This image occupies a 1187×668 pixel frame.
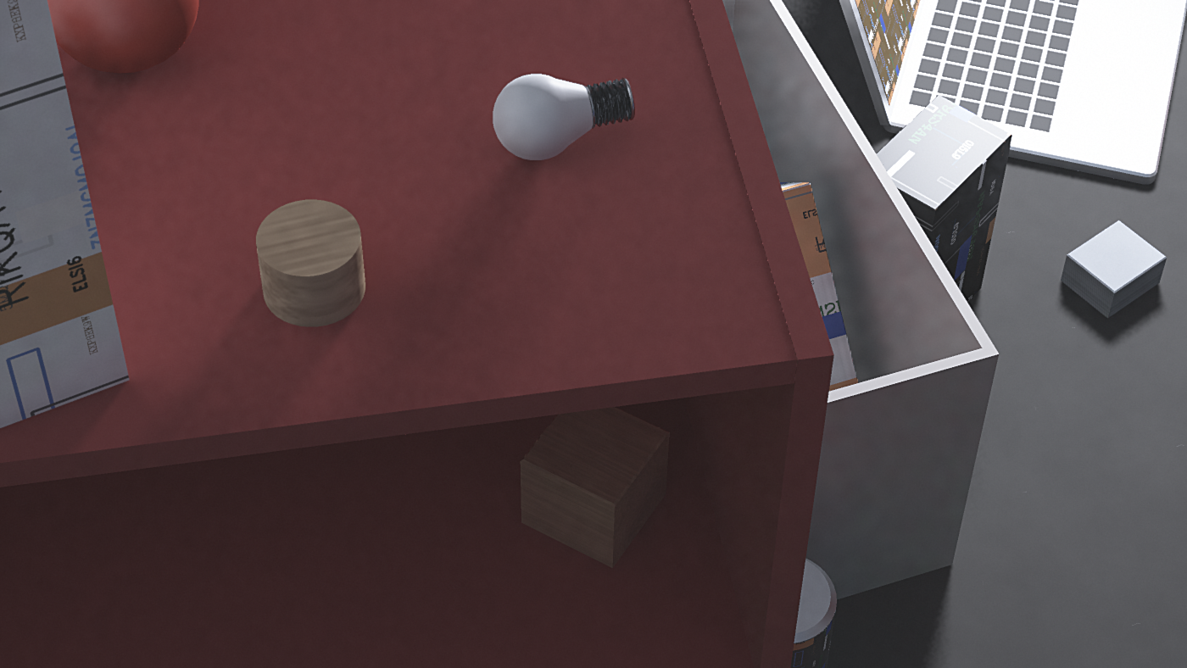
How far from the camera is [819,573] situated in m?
1.438

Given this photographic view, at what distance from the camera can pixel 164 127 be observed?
918 millimetres

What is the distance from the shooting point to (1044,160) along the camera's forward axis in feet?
6.004

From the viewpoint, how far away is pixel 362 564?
104.8 centimetres

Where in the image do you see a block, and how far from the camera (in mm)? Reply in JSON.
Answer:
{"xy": [1113, 269], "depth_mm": 1726}

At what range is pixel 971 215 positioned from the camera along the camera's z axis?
1.647 meters

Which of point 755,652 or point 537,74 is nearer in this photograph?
point 537,74

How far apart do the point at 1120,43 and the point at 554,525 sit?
1.016 metres

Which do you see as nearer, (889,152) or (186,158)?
(186,158)

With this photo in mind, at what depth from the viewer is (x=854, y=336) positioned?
1.638 meters

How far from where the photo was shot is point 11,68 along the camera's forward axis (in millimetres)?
712

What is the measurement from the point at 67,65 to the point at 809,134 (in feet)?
2.518

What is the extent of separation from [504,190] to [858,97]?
40.16 inches

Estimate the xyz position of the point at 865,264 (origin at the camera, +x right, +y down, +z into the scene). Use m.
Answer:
(0.181, -0.047, 1.581)

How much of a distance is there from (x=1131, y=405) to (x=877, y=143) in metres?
0.304

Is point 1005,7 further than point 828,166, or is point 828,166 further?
point 1005,7

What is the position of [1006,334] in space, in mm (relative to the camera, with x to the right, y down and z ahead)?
(300, 0, 1723)

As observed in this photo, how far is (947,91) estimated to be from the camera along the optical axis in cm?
186.8
